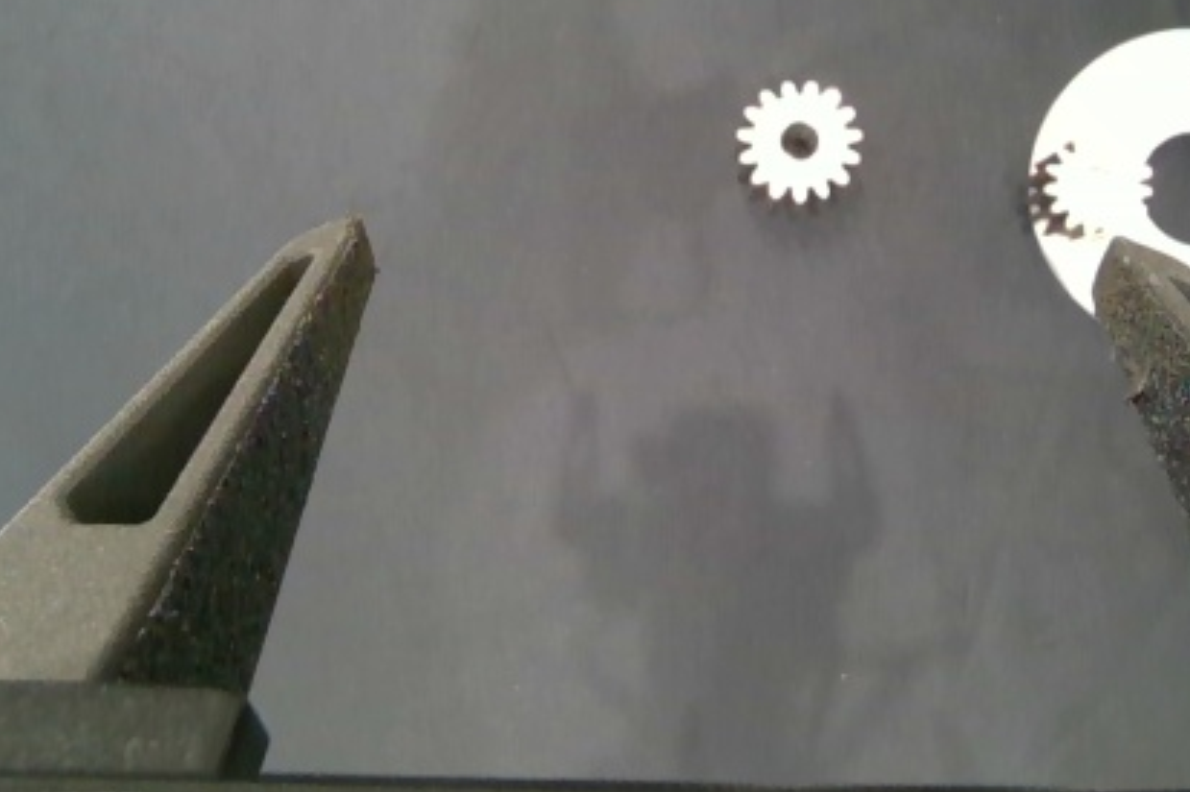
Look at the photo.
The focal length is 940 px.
need width of the smaller gear at pixel [802, 139]
In m, please. -> A gripper closing on the smaller gear at pixel [802, 139] needs an opening of about 0.049m.
Checking: how far is the white disc at pixel [1139, 102] from the smaller gear at pixel [802, 139] (m)? -> Measured in 3D, the distance from the white disc at pixel [1139, 102] to the smaller gear at pixel [802, 139] is 0.150m.
